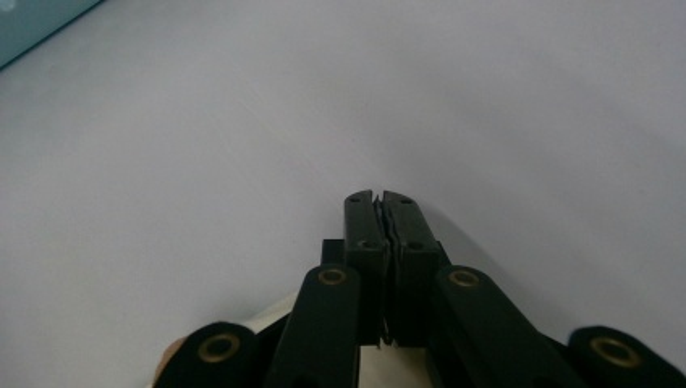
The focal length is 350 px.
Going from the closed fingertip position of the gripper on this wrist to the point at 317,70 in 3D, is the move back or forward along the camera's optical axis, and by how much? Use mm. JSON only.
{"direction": "forward", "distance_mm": 24}

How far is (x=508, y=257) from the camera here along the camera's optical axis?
105mm

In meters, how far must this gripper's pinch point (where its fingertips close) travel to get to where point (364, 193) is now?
0.008

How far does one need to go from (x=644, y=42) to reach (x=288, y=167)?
0.443 ft

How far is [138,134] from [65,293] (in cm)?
6.1

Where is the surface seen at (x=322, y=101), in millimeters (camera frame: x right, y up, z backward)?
(-7, 35, -132)

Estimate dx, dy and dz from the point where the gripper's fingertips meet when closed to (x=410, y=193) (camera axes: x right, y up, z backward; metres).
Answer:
(0.013, 0.007, -0.003)

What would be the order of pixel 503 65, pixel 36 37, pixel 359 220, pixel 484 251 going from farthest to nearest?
pixel 36 37, pixel 503 65, pixel 484 251, pixel 359 220

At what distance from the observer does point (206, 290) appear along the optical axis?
11.2 centimetres

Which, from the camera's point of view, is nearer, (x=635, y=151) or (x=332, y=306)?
(x=332, y=306)

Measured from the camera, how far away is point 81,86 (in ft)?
0.483

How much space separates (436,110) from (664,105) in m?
0.074

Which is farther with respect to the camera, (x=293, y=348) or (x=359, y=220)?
(x=359, y=220)

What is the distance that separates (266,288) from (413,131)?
0.236 feet

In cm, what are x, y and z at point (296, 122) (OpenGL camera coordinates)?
(-1.7, 2.7, -13.0)

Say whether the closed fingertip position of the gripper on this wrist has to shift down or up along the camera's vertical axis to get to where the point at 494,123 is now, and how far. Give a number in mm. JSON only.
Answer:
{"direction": "up", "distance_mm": 31}

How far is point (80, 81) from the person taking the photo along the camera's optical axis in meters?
0.148

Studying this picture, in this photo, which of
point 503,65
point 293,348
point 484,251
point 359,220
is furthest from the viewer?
point 503,65

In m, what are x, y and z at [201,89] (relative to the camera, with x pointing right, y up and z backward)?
(-0.056, 0.042, -0.140)

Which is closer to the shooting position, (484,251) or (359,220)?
(359,220)

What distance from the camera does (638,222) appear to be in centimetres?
10.4

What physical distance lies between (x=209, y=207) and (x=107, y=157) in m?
0.049

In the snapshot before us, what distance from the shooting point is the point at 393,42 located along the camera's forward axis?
137 mm

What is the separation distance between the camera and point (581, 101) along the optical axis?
0.120 metres

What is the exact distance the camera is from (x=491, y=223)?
0.357 feet

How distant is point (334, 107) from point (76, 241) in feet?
0.338

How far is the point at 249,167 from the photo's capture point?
0.125 m
